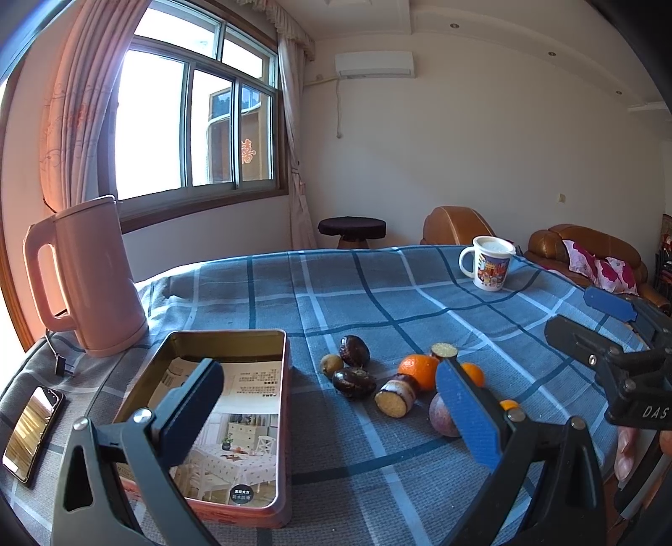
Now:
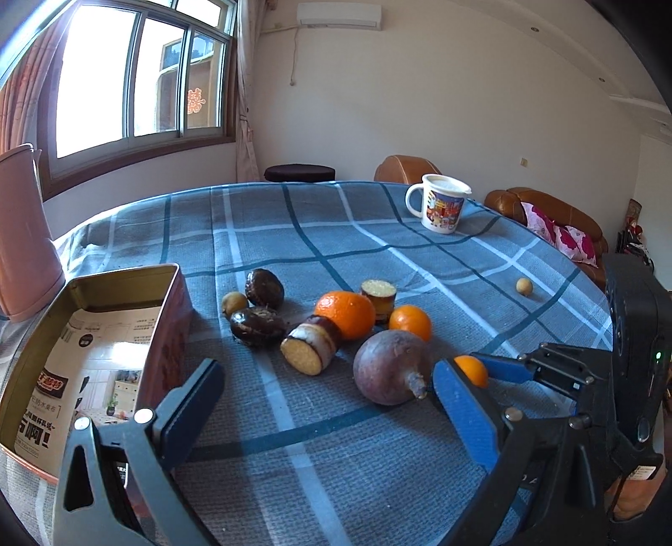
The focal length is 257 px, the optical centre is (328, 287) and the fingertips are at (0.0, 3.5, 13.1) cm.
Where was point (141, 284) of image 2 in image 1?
[242, 342]
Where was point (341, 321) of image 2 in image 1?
[420, 378]
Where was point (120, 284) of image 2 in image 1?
[221, 340]
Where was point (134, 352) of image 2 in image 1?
[243, 400]
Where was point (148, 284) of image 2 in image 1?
[249, 343]
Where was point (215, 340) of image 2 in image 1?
[316, 392]
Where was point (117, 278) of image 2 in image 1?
[219, 336]
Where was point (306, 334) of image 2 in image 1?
[396, 388]
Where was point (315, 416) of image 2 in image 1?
[401, 446]
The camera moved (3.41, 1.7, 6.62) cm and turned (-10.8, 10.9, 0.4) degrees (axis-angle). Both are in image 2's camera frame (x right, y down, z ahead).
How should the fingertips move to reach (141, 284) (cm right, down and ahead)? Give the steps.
In image 1: (242, 342)
Lens distortion: too large to triangulate
Depth by eye ≈ 20.4 cm
Right of the camera ≈ -18.4 cm
Down from the camera ≈ -0.3 cm
Offset = (right, down, depth) - fingertips = (-18.4, -0.3, 20.4) - (0.0, 3.5, 13.1) = (-18.4, -3.8, 7.3) cm
Between the fingers? no
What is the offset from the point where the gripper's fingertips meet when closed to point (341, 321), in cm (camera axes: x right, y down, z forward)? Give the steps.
In image 1: (420, 378)
Lens distortion: too large to triangulate
Depth by eye ≈ 18.5 cm
Right of the camera = (x - centre x) · depth / focal length = (341 - 328) · 18.5 / 257 = 0.9 cm
Down from the camera = (y - centre y) · depth / focal length = (321 - 287) · 18.5 / 257 = 2.4 cm
Offset = (right, down, depth) - fingertips = (0.9, 2.4, 18.5) - (0.0, 3.5, 13.1) = (0.9, -1.1, 5.4) cm
Between the fingers? no
